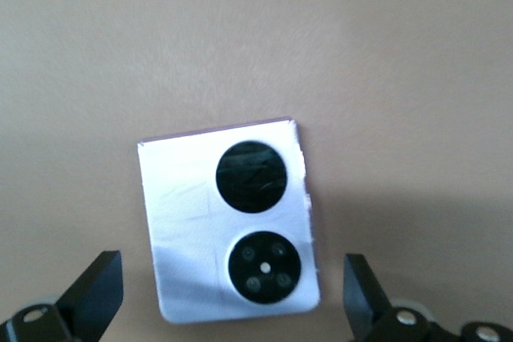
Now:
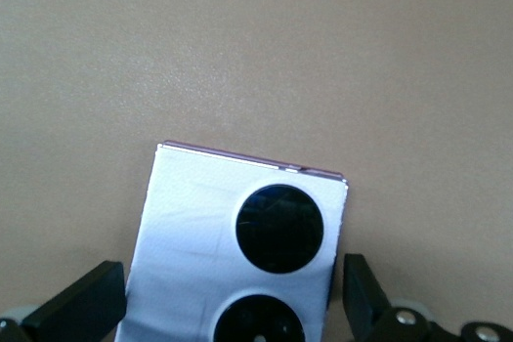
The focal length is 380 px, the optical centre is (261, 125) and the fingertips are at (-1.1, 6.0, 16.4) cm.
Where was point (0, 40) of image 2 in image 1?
[18, 69]
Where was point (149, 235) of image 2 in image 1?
[155, 216]
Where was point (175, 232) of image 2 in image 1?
[173, 207]
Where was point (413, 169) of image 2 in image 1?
[383, 124]
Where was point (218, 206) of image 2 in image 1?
[199, 176]
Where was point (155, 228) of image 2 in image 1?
[158, 209]
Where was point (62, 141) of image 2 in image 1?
[83, 145]
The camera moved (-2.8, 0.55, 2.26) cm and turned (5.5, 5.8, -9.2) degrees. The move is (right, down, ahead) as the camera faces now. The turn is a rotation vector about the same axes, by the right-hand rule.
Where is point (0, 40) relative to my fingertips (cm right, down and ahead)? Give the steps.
In image 1: (18, 69)
Lens distortion: small
Corrected for the turn = (18, 69) rotated by (-5.5, -5.8, 9.2) degrees = (-25, 60)
Parallax in x = -25 - 0 = -25 px
Pixels from centre = -25 - 261 = -286 px
Depth = (focal length * move right - pixels from centre * move ahead) / parallax = (380 * (-2.8) - (-286) * 2.26) / (-25) = (-1064 - (-646.36)) / (-25) = -417.64 / (-25) = 16.7 cm
Right of the camera ~ -11.7 cm
Down from the camera ~ -3.8 cm
From the fingertips = (right, down, depth) - fingertips = (-11.7, -3.8, 16.7) - (-1.1, 6.0, 16.4) = (-10.6, -9.8, 0.3) cm
Between the fingers? no
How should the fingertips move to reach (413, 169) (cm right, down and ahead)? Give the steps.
In image 1: (383, 124)
Lens distortion: small
Corrected for the turn = (383, 124) rotated by (-5.5, -5.8, 9.2) degrees = (338, 176)
Parallax in x = 338 - 413 = -75 px
Pixels from centre = 338 - 261 = 77 px
Depth = (focal length * move right - pixels from centre * move ahead) / parallax = (380 * (-2.8) - 77 * 2.26) / (-75) = (-1064 - 174.02) / (-75) = -1238.02 / (-75) = 16.5 cm
Right of the camera = (x - centre x) * depth / focal length = (413 - 261) * 16.5 / 380 = 6.6 cm
Down from the camera = (y - centre y) * depth / focal length = (169 - 125) * 16.5 / 380 = 1.9 cm
From the fingertips = (right, down, depth) - fingertips = (6.6, 1.9, 16.5) - (-1.1, 6.0, 16.4) = (7.7, -4.1, 0.1) cm
Between the fingers? no
